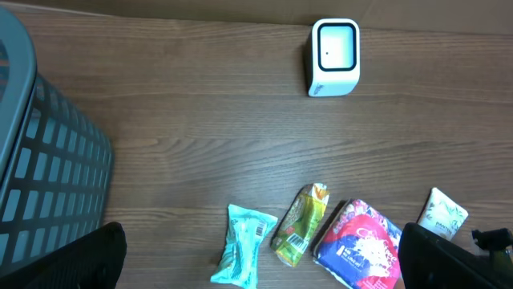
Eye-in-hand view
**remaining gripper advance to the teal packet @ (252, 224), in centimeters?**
Around 25.9 cm.

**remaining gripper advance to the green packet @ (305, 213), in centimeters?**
Around 26.0 cm.

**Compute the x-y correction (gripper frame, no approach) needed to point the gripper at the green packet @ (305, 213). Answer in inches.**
Right: 3.0 in; down: 8.4 in.

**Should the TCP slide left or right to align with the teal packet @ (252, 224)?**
Left.

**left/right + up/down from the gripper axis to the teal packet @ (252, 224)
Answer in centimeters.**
Left: 1.1 cm; down: 23.5 cm.

